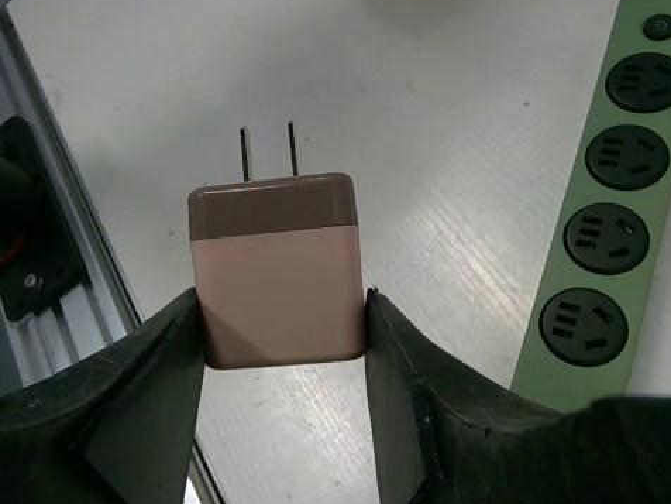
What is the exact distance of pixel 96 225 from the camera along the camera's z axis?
421mm

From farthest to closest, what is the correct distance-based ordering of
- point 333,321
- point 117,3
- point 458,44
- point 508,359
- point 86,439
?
point 117,3, point 458,44, point 508,359, point 333,321, point 86,439

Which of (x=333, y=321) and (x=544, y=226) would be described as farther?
(x=544, y=226)

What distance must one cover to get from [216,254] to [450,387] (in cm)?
6.8

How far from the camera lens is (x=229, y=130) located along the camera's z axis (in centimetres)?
41.1

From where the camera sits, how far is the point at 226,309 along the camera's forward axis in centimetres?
13.1

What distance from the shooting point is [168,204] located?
0.405 meters

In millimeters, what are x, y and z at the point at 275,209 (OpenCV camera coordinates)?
(-14, -10, 131)

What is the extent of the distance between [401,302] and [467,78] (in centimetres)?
15.4

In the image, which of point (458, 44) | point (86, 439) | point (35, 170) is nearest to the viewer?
point (86, 439)

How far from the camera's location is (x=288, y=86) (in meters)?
0.408

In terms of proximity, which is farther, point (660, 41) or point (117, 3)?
point (117, 3)

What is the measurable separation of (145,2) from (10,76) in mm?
160

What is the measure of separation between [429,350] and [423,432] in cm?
3.1

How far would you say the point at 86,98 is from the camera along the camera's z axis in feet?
1.573

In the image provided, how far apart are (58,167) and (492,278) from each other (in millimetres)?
362

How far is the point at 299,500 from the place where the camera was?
0.301m

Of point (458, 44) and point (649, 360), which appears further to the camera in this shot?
point (458, 44)

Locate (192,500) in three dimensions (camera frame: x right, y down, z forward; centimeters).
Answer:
(-8.2, 14.2, 31.6)

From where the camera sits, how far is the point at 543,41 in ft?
1.158

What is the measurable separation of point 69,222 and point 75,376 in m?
0.379

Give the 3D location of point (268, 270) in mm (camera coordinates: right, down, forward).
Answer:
(-16, 4, 130)

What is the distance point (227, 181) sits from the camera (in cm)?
39.4
